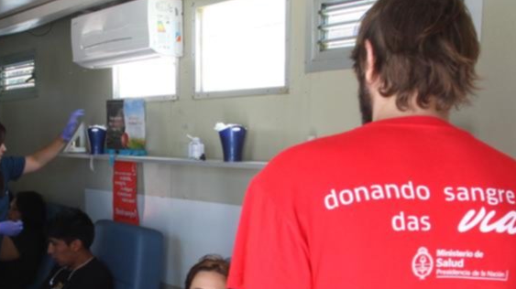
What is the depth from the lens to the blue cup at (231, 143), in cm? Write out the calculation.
Opposite edges: (232, 124), (232, 162)
True span across the line of sight ≈ 13.9 cm
Span in pixels = 162 - 124 = 38 px
Focal length ≈ 770 px
Distance from the camera = focal length × true span / span in pixels = 770 × 13.9 / 38 = 281.7 cm
